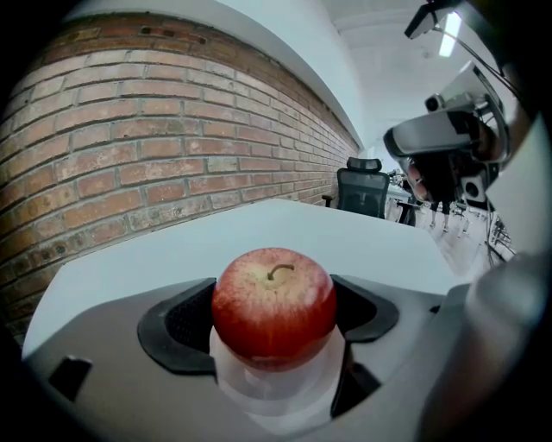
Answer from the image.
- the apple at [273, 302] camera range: 5.9 cm
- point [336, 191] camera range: 141.3 cm
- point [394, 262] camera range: 16.9 cm
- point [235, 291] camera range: 6.4 cm
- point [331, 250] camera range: 21.6 cm
